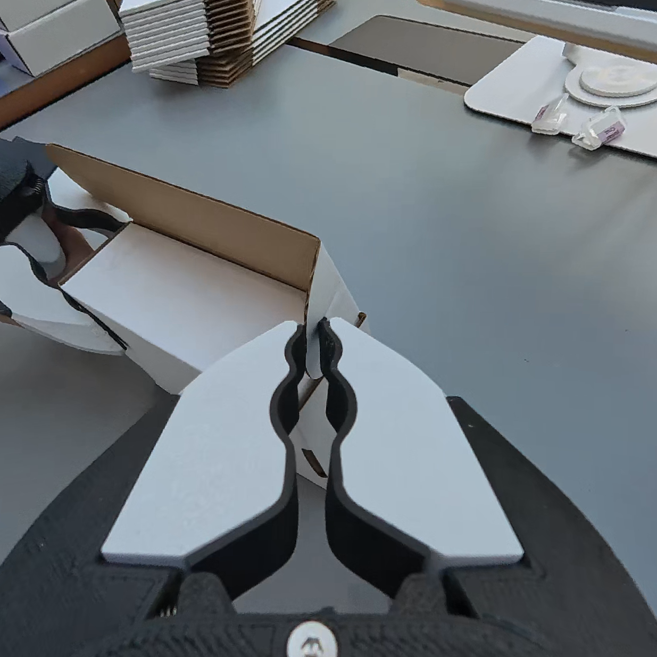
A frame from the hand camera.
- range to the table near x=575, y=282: 29.2cm
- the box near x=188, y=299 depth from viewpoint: 18.8cm
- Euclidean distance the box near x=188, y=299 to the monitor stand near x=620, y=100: 40.9cm
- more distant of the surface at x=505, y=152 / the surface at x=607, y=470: the surface at x=505, y=152
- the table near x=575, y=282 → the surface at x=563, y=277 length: 0.8cm
